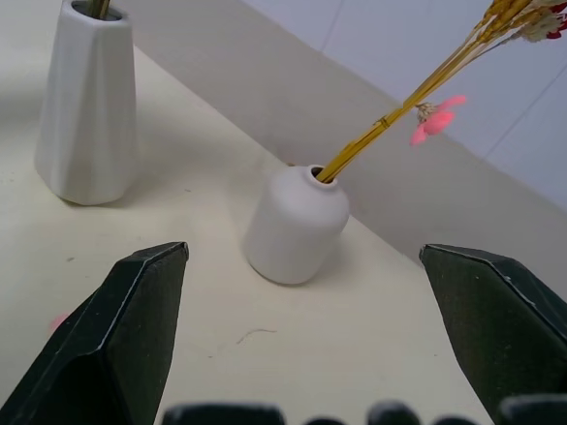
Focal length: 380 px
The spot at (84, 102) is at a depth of 249mm.
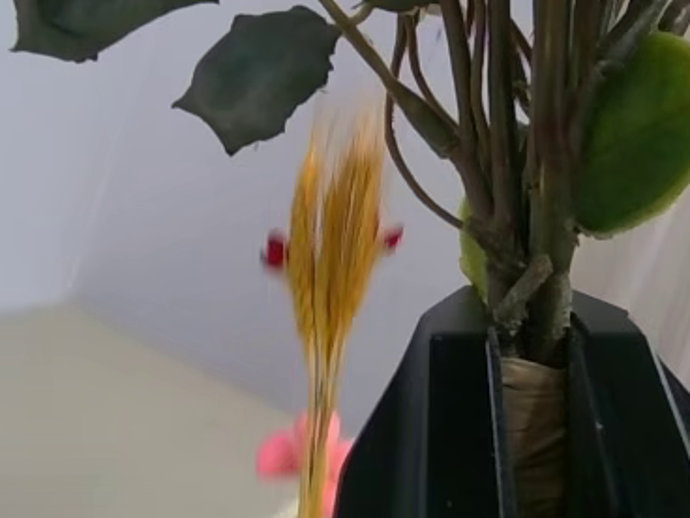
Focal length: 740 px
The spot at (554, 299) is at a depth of 87mm.
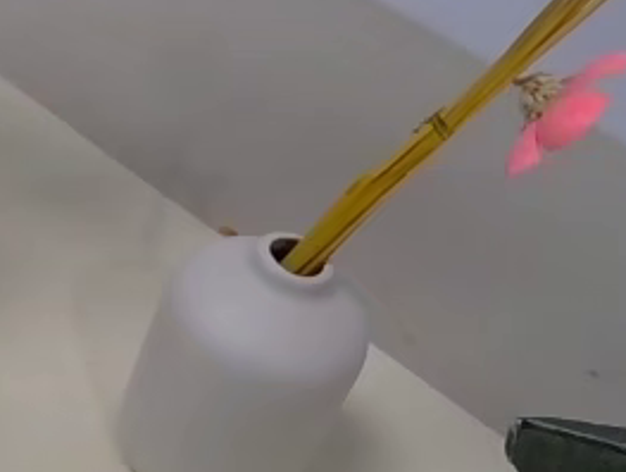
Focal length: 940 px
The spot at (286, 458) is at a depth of 311mm.
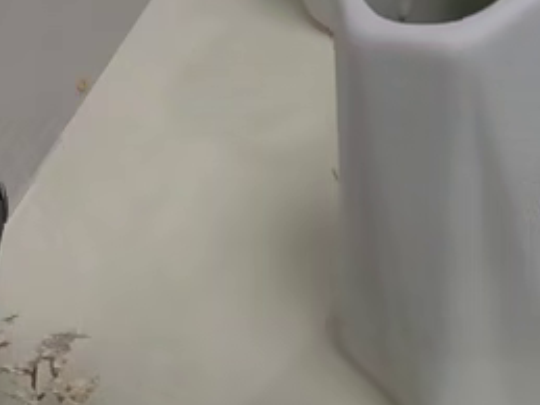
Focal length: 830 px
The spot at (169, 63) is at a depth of 390mm.
